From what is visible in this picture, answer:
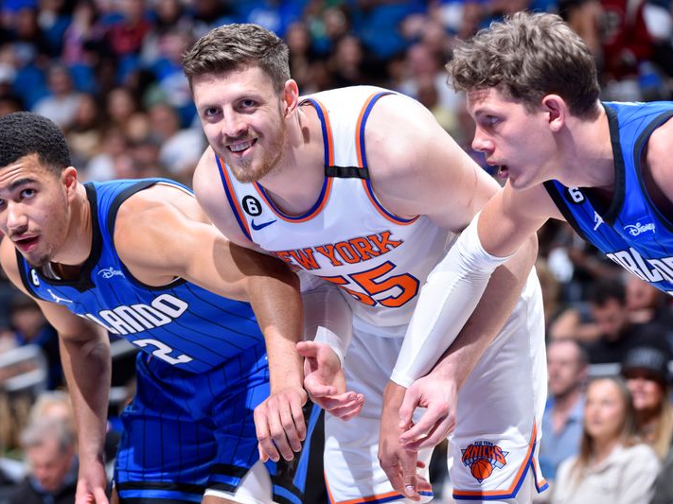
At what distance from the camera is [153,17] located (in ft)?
90.5

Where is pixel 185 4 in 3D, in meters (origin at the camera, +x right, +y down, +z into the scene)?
(-1.92, -3.15, 26.75)

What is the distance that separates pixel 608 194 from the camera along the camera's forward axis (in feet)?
20.8

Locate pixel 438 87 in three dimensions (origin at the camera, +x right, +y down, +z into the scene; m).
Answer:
(0.96, -1.55, 19.80)

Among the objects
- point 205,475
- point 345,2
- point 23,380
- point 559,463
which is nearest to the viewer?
point 205,475

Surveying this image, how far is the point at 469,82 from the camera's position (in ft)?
21.6

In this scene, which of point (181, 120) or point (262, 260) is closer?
point (262, 260)

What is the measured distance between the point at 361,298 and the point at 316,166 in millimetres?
980

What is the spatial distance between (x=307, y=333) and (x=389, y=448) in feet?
2.32

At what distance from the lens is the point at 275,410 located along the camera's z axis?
6671mm

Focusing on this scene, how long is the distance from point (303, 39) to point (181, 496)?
46.3 ft

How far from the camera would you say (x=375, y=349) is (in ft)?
27.7

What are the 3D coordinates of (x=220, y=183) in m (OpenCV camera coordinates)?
(-0.41, -0.24, 7.37)

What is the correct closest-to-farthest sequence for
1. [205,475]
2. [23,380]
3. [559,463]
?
1. [205,475]
2. [559,463]
3. [23,380]

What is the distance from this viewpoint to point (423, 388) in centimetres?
702

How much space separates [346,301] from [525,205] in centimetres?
152

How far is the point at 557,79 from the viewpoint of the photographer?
6.29 metres

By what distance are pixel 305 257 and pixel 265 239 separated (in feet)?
0.63

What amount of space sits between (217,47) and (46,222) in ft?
3.70

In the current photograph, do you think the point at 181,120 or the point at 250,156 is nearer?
the point at 250,156

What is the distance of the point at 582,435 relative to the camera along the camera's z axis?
1168cm

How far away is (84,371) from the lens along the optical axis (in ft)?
29.2

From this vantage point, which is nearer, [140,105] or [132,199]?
[132,199]
